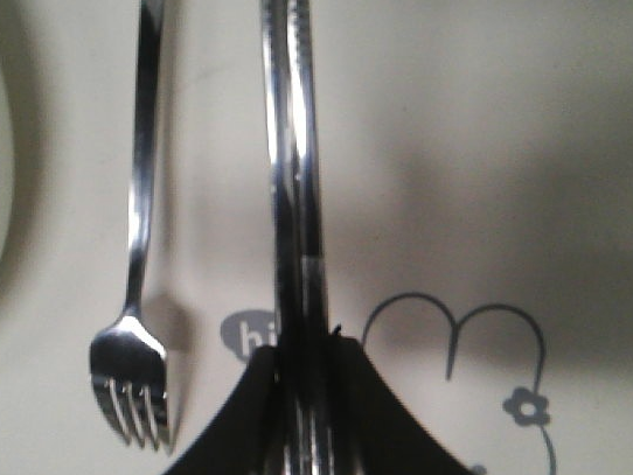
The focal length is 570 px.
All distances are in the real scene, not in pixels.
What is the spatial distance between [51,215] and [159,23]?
6.7cm

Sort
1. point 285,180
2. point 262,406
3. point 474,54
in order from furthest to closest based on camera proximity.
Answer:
point 474,54 → point 285,180 → point 262,406

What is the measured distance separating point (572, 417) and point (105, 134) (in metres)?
0.15

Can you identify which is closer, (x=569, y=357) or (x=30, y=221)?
(x=569, y=357)

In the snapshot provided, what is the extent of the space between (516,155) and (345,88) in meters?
0.05

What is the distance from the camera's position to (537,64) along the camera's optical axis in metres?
0.14

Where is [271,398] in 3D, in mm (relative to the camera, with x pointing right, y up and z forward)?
(-7, -26, 92)

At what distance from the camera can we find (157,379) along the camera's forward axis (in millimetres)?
165

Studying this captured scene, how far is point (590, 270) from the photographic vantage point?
14.8 centimetres

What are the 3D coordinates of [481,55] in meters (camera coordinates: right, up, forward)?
(0.040, 0.044, 0.142)

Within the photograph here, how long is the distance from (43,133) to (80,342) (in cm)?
6.6

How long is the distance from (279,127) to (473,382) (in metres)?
0.09

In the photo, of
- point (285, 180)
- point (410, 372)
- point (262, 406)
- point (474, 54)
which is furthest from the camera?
point (410, 372)

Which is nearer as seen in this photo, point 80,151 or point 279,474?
point 279,474

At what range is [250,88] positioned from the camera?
0.15m

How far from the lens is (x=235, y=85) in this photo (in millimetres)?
154

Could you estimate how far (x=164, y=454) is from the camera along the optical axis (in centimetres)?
18.6

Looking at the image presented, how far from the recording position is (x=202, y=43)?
15.3 cm

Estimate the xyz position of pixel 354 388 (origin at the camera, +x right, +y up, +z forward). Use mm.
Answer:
(6, -24, 94)

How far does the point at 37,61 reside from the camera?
0.533 ft

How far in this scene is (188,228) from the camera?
166 mm

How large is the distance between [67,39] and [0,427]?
0.13 m
